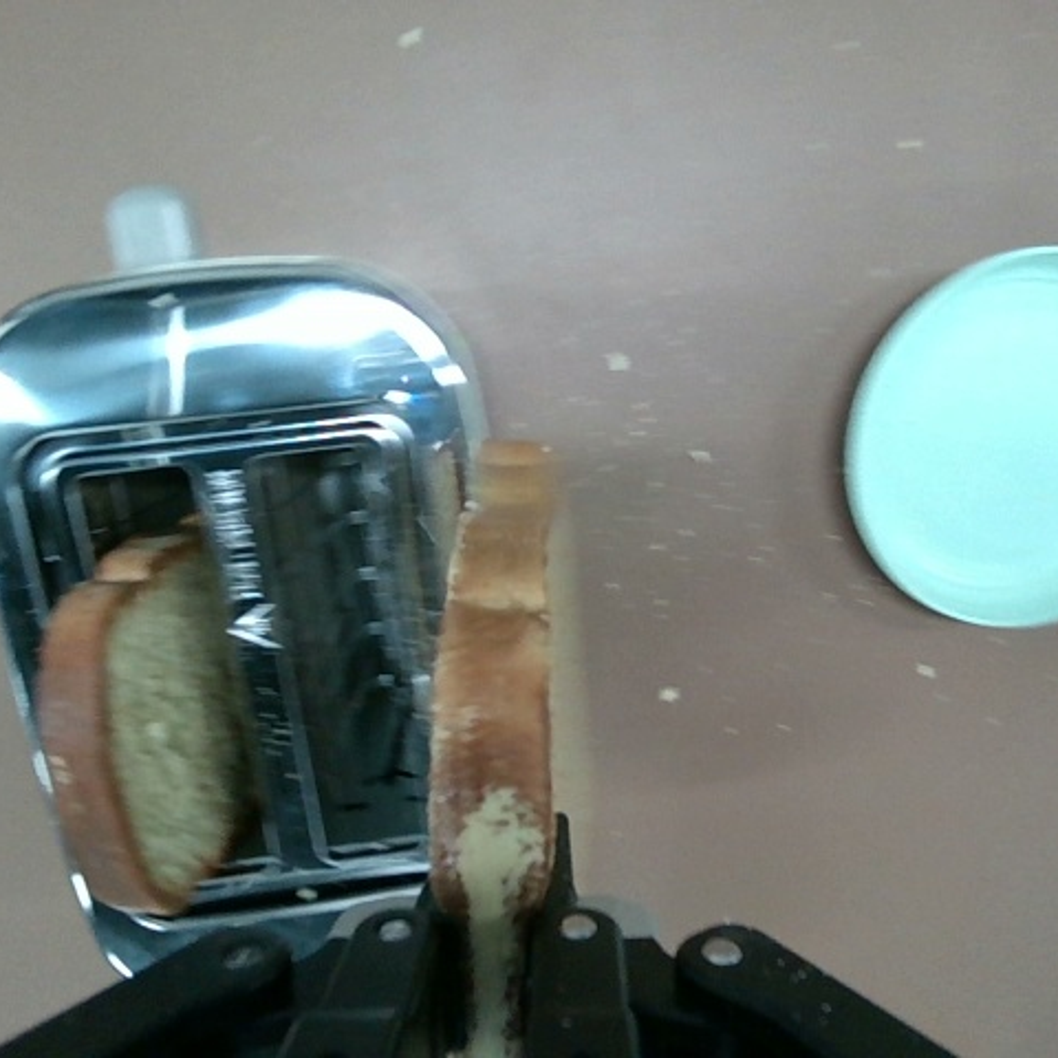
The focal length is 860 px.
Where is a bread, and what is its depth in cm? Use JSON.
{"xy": [139, 704], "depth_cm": 24.0}
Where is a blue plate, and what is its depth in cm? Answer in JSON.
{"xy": [1034, 419], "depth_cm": 46.2}
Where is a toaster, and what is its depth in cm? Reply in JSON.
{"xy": [285, 402], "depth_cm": 24.9}
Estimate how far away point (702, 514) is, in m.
0.461
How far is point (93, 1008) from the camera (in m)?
0.099
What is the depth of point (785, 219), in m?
0.430
